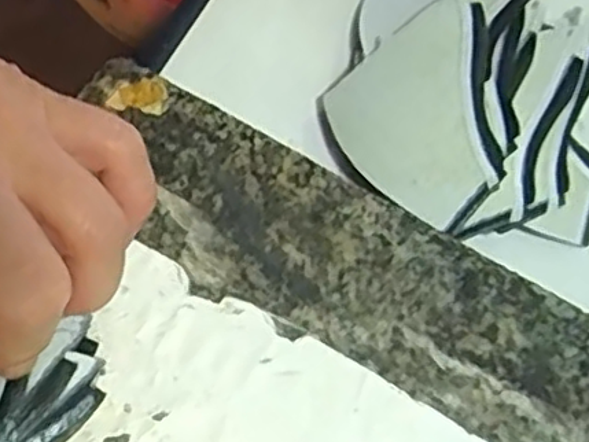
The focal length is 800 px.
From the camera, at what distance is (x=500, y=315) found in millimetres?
263

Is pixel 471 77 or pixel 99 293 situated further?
pixel 471 77

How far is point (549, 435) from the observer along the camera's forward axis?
25.1 cm

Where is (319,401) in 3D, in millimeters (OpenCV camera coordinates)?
(7, 56, 246)

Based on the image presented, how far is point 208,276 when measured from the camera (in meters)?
0.256

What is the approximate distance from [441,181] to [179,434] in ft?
0.416

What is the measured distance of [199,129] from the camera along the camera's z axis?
27.4 centimetres

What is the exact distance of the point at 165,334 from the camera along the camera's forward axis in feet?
0.810

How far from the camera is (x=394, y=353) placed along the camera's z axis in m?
0.254

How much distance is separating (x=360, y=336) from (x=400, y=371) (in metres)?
0.016

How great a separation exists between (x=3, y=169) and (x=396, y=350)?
0.132 metres

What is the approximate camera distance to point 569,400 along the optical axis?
25.6cm

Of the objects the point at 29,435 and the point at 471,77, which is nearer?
the point at 29,435

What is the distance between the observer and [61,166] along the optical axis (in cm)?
20.9

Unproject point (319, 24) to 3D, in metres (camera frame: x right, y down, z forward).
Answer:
(0.009, -0.081, 0.331)

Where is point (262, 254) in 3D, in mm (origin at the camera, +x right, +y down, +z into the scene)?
(-11, 11, 260)

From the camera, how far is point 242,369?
0.808 feet

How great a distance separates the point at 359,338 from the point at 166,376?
6.2 centimetres

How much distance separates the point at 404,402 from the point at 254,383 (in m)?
0.046

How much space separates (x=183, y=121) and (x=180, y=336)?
76 millimetres
